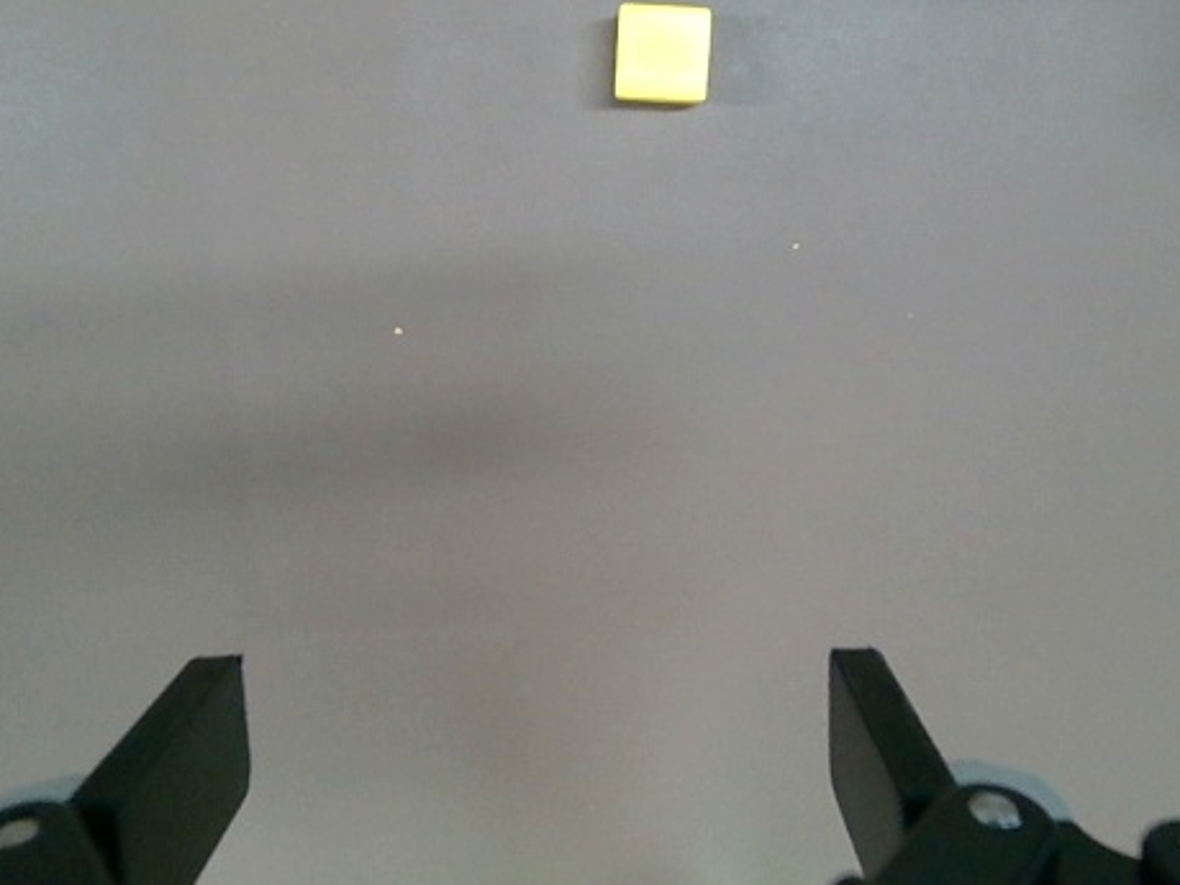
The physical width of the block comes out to 5.6 centimetres.
